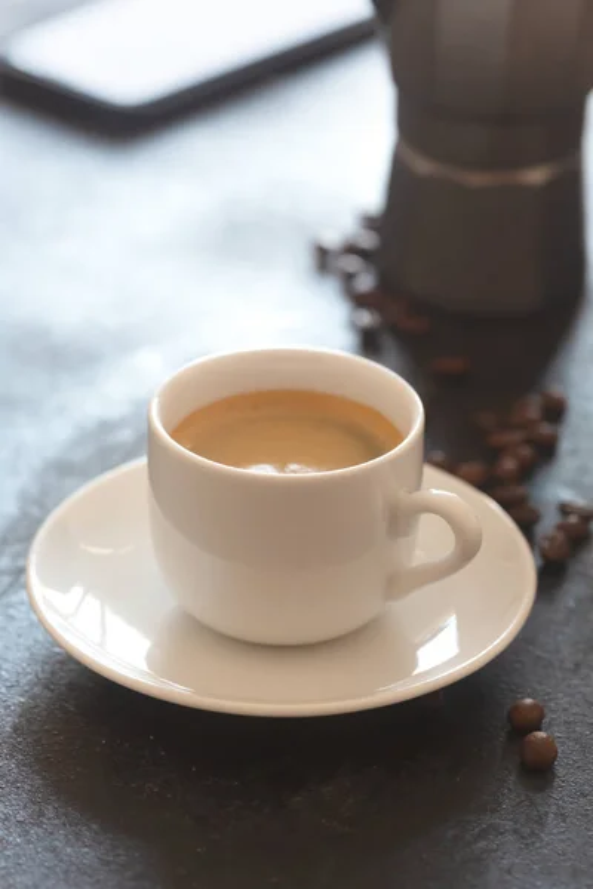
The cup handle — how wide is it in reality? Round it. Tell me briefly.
The breadth of the cup handle is about 2 centimeters.

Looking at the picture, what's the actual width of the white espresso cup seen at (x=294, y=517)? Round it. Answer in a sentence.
Side to side, the width of the white espresso cup seen at (x=294, y=517) is about 7 centimeters.

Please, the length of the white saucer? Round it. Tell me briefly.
At its longest, the white saucer measures roughly 12 centimeters.

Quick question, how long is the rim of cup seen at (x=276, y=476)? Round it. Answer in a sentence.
From one end to the other, the rim of cup seen at (x=276, y=476) is roughly 6 centimeters.

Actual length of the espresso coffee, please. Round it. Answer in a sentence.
The real-world length of the espresso coffee comes to approximately 6 centimeters.

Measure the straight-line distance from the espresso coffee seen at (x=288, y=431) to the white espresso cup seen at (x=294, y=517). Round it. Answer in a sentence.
The 3D distance between the espresso coffee seen at (x=288, y=431) and the white espresso cup seen at (x=294, y=517) comes to 5 centimeters.

